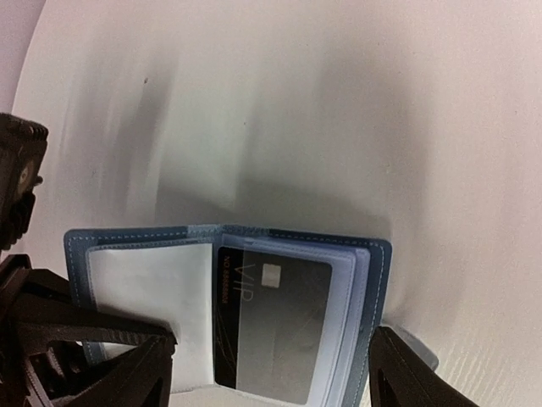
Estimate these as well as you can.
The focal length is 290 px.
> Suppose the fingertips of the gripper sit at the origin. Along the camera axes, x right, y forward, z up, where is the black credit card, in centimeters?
(0.4, 4.2, 0.8)
